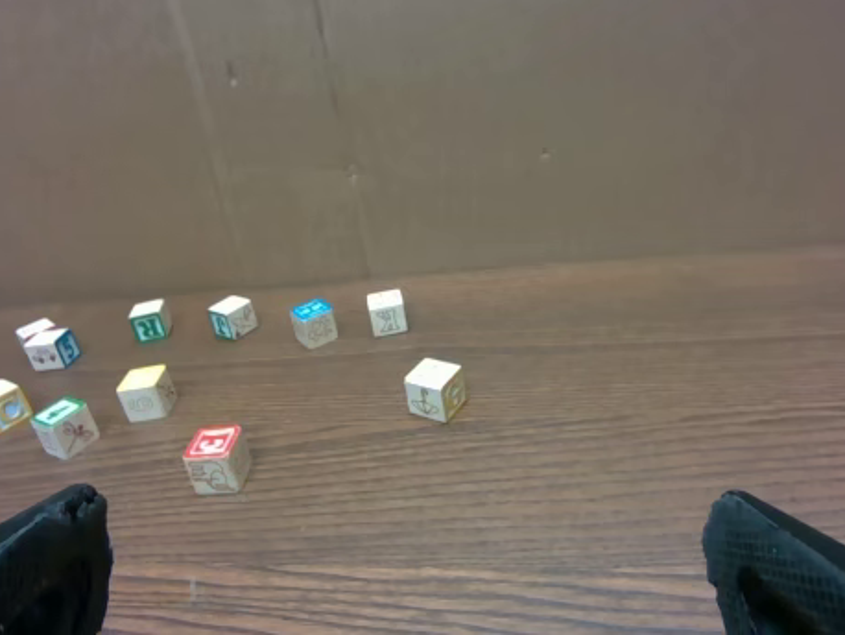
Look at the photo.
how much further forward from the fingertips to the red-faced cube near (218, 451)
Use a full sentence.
Only counting the approach direction, the red-faced cube near (218, 451) is forward of the fingertip plane by 22.4 centimetres.
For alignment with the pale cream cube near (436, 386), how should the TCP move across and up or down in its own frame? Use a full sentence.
To line the gripper up with the pale cream cube near (436, 386) in its own frame, it should move 0.8 centimetres right and 14.5 centimetres down.
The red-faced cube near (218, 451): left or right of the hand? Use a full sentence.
To line up with the red-faced cube near (218, 451), the gripper must shift left.
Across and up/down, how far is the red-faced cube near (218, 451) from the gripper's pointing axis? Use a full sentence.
To line the gripper up with the red-faced cube near (218, 451) in its own frame, it should move 12.6 centimetres left and 16.6 centimetres down.
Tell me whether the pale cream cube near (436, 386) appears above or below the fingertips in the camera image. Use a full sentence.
The pale cream cube near (436, 386) appears above the fingertips in the camera image.
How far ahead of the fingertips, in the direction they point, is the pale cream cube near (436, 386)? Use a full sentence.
For the fingertips to be even with the pale cream cube near (436, 386), the arm must advance 26.6 centimetres.
